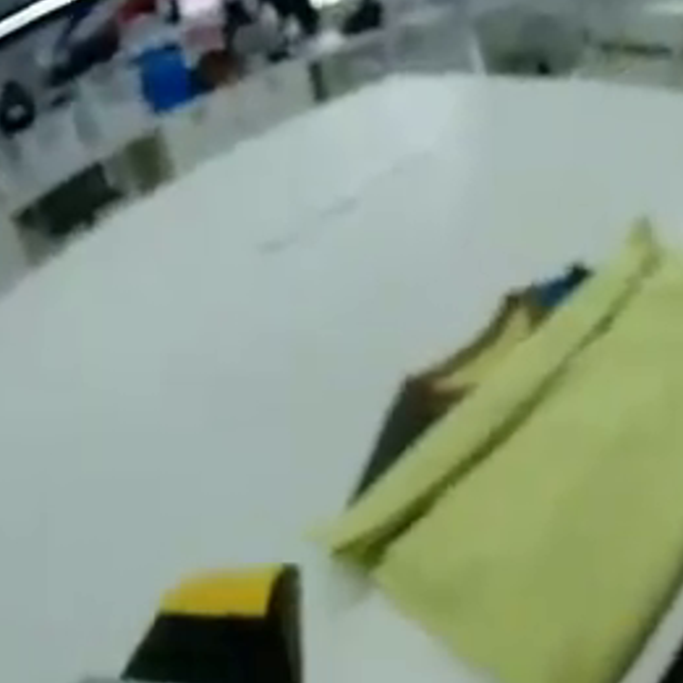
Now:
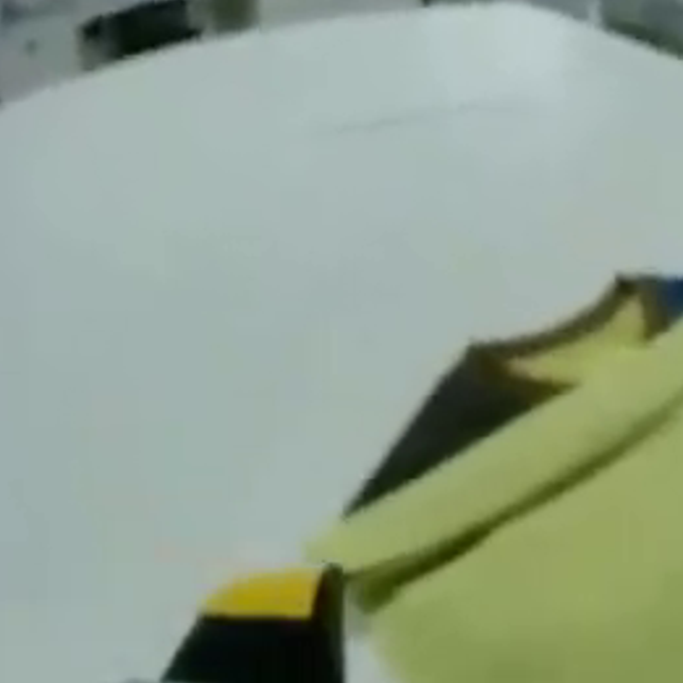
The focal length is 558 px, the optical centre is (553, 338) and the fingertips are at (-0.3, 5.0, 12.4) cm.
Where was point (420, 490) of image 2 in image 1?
[380, 487]
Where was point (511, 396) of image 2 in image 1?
[437, 406]
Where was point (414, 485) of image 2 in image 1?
[378, 483]
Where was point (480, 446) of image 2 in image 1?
[414, 448]
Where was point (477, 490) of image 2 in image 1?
[417, 476]
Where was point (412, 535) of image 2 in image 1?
[379, 513]
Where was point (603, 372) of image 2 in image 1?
[498, 369]
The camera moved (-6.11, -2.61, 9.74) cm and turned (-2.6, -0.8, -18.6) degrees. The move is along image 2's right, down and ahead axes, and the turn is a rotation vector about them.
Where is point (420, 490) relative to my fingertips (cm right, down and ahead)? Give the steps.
Match in image 1: (380, 487)
Lens distortion: small
With the camera's turn undone = (380, 487) rotated by (2.6, 0.8, 18.6) degrees = (356, 399)
Shift in y = 399 − 490 = -91 px
Pixels from centre = 399 − 338 = 61 px
Depth = (focal length × move down − pixels from centre × move ahead) / shift = (558 × (-2.61) − 61 × 9.74) / (-91) = (-1456.38 − 594.14) / (-91) = -2050.52 / (-91) = 22.5 cm
Right of the camera ≈ -5.6 cm
Down from the camera ≈ 6.4 cm
Offset = (right, down, depth) − fingertips = (-5.6, 6.4, 22.5) − (-0.3, 5.0, 12.4) = (-5.3, 1.4, 10.1) cm
If I closed now, would that point be between the fingertips? no
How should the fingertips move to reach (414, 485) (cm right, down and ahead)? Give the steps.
Match in image 1: (378, 483)
Lens distortion: small
With the camera's turn undone = (378, 483) rotated by (2.6, 0.8, 18.6) degrees = (355, 395)
Shift in y = 395 − 485 = -90 px
Pixels from centre = 395 − 338 = 57 px
Depth = (focal length × move down − pixels from centre × move ahead) / shift = (558 × (-2.61) − 57 × 9.74) / (-90) = (-1456.38 − 555.18) / (-90) = -2011.56 / (-90) = 22.4 cm
Right of the camera ≈ -5.8 cm
Down from the camera ≈ 6.2 cm
Offset = (right, down, depth) − fingertips = (-5.8, 6.2, 22.4) − (-0.3, 5.0, 12.4) = (-5.5, 1.2, 10.0) cm
If I closed now, would that point be between the fingertips? no
